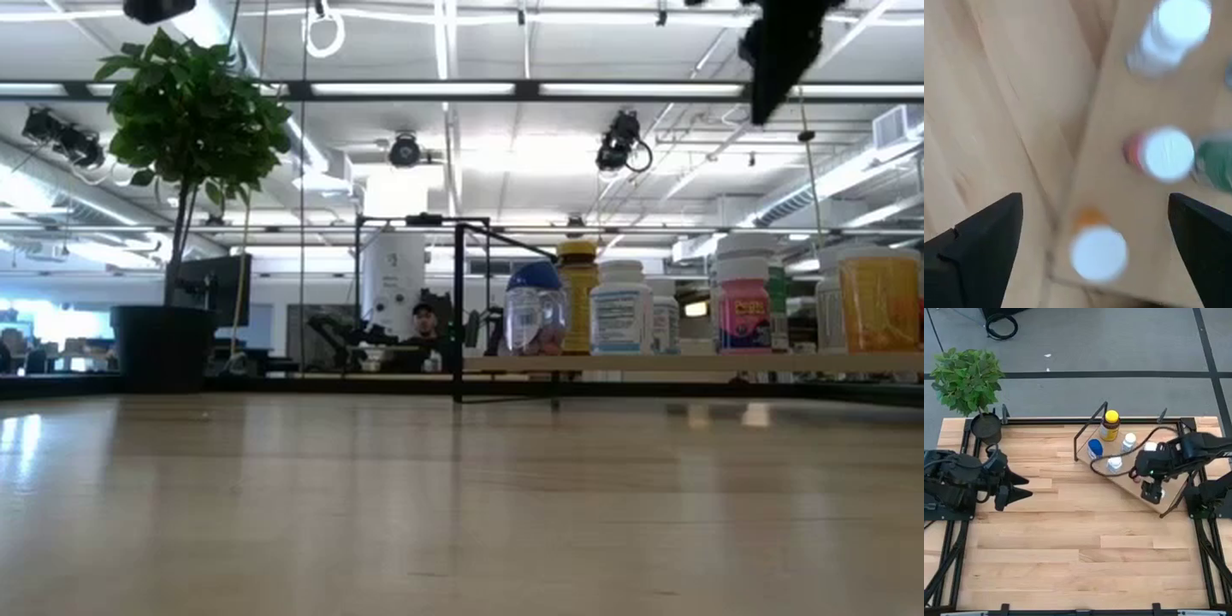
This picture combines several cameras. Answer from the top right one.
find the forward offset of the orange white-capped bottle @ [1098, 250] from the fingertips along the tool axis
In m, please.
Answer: 0.074 m.
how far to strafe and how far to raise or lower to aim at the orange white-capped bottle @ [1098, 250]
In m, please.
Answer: Right: 0.010 m / down: 0.084 m.
